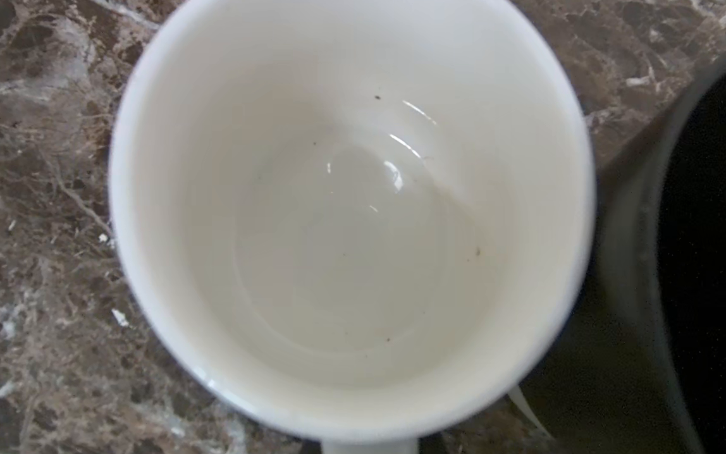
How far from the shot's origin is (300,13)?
0.082 metres

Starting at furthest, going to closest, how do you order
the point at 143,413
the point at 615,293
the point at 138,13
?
the point at 138,13, the point at 143,413, the point at 615,293

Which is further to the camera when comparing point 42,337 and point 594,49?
point 594,49

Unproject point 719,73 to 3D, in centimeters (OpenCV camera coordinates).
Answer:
(5.7, -2.3, 6.5)

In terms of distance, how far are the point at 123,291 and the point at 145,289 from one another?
0.106 m

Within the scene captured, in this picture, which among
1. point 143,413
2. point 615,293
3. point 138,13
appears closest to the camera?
point 615,293

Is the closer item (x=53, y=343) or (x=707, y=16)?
(x=53, y=343)

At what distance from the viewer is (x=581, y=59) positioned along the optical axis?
0.181 m

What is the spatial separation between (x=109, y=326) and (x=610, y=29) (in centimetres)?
23.4

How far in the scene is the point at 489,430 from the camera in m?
0.148

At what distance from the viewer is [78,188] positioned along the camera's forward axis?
16.1cm

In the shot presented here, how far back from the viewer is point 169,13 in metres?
0.179

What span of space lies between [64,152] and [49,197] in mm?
17

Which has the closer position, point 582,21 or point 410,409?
point 410,409

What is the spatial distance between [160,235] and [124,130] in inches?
0.66

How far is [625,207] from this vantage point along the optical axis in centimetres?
6.4

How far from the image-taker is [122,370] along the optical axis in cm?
14.8

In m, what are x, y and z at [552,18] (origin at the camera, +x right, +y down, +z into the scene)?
(0.086, -0.089, 0.185)

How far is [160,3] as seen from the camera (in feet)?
0.591

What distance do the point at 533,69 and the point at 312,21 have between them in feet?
0.144

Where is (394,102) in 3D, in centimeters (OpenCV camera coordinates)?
(0.8, -2.8, 10.0)

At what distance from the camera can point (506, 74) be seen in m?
0.079

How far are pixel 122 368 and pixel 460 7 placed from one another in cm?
14.8
